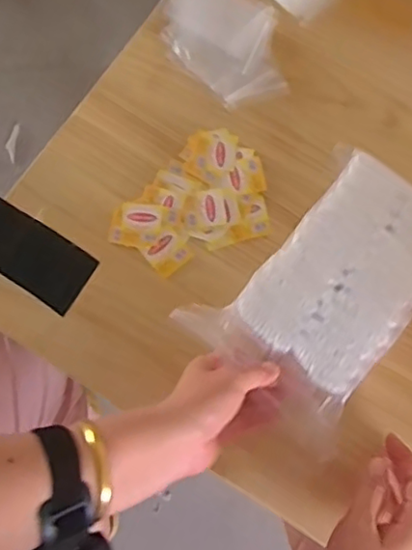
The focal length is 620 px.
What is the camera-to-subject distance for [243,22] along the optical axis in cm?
65.7

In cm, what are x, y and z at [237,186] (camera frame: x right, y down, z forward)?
(3.2, -8.9, 62.1)

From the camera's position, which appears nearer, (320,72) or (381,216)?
(381,216)

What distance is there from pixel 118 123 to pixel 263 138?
0.152m

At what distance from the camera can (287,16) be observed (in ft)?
2.189

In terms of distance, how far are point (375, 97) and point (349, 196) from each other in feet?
0.586

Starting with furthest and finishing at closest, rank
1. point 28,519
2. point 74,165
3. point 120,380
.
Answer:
point 120,380 > point 74,165 > point 28,519

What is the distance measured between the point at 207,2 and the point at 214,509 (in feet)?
2.540

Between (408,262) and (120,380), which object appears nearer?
(408,262)

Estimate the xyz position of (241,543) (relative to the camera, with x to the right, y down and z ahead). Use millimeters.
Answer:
(57, 431, 1020)

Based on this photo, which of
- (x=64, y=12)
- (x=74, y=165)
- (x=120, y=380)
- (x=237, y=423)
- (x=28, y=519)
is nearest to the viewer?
(x=28, y=519)

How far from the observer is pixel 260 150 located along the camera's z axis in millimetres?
637

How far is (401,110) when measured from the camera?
657 millimetres

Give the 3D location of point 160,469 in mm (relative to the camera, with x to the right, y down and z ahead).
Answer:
(-31, 134, 437)

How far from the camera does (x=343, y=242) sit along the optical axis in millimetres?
531

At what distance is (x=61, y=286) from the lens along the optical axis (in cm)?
59.3

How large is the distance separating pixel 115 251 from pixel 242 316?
157 millimetres

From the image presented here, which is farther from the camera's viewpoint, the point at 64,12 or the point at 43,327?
the point at 64,12

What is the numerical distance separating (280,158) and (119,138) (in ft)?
0.549

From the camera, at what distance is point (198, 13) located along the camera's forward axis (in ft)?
2.158

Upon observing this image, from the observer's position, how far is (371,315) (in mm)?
518

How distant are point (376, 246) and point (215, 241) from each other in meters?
0.156

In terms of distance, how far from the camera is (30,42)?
1207 millimetres
